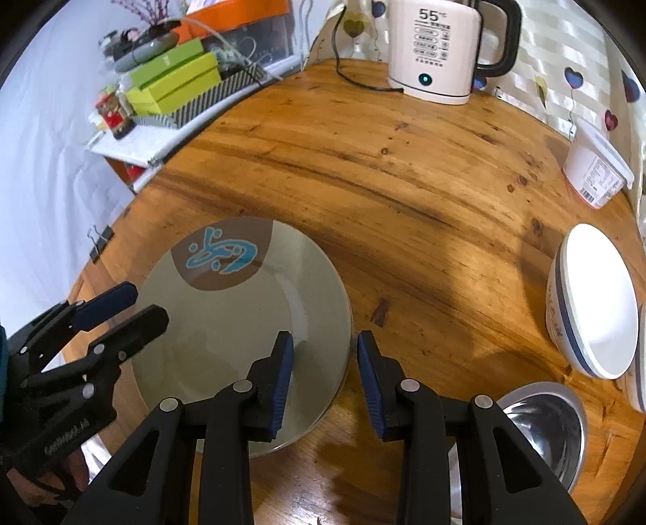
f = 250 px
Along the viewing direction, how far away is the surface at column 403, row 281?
That's 16.5 centimetres.
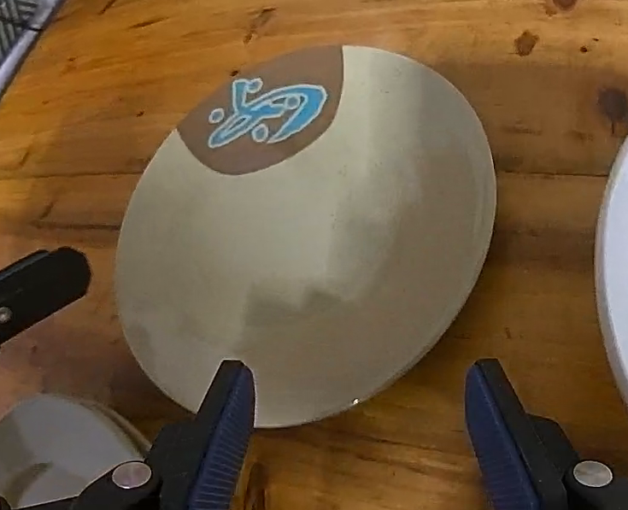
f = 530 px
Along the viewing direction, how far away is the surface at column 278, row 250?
That's 19.2 centimetres.
